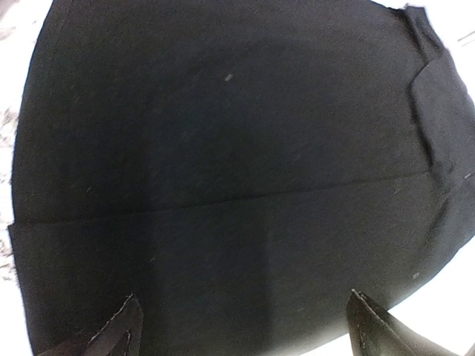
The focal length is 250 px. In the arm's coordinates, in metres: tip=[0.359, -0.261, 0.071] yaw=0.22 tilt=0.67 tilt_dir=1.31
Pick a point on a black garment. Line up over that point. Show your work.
Black garment: pixel (234, 163)
Spot straight below the gripper: (210, 280)
Offset right in the picture ≈ 0.017 m
Offset up in the picture ≈ 0.076 m
Picture right, in the arm's axes = (cos(yaw), sin(yaw)) = (cos(0.22), sin(0.22)) = (0.976, 0.218)
Picture up, in the arm's axes = (-sin(yaw), cos(yaw)) = (-0.218, 0.976)
Move = offset right × picture right + offset up × picture up = 0.017 × (0.976, 0.218) + 0.076 × (-0.218, 0.976) = (0.000, 0.078) m
New position = tip + move = (0.359, -0.261) + (0.000, 0.078) = (0.359, -0.183) m
Length of the move = √(0.000² + 0.078²) = 0.078 m
Lined up already (within 0.02 m)? 0.078 ≥ 0.02, so no
